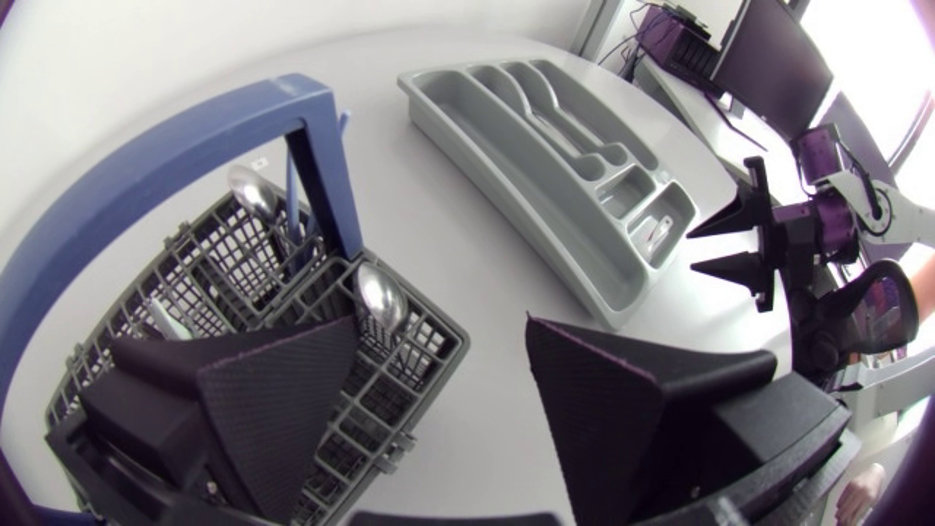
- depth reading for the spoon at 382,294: 13.0 cm
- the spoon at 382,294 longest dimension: 2.9 cm
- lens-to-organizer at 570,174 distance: 32.5 cm
